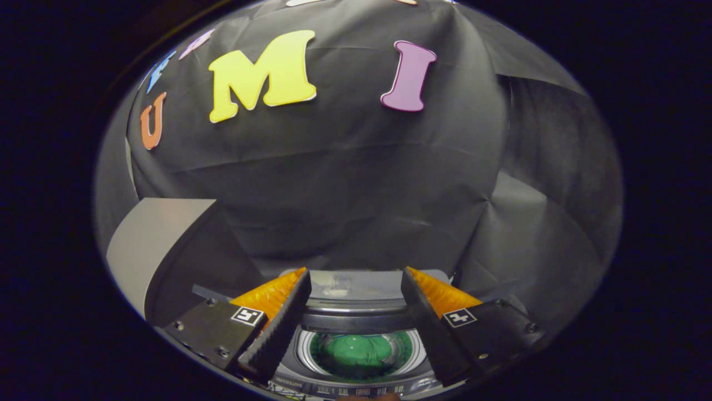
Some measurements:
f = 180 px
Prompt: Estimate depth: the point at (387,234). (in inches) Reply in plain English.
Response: 23.2 in.

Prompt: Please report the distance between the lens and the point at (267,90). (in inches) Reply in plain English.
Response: That's 10.9 in.

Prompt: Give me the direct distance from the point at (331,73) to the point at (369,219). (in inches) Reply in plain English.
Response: About 18.8 in.

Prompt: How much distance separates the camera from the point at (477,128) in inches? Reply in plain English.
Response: Roughly 14.1 in.

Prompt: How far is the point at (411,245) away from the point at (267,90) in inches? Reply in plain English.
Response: ~26.8 in

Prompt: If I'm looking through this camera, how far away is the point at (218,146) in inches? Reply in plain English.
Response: About 13.4 in from the camera.

